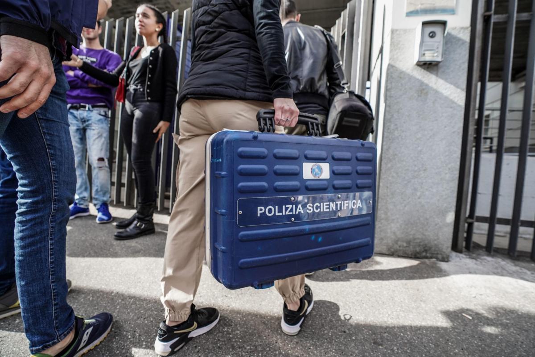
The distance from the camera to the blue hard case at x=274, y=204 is 1.03 m.
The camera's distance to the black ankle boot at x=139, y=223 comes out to 2.29 m.
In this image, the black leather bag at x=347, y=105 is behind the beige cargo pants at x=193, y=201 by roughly 0.24 m.
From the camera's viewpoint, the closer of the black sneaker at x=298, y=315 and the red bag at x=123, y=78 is the black sneaker.
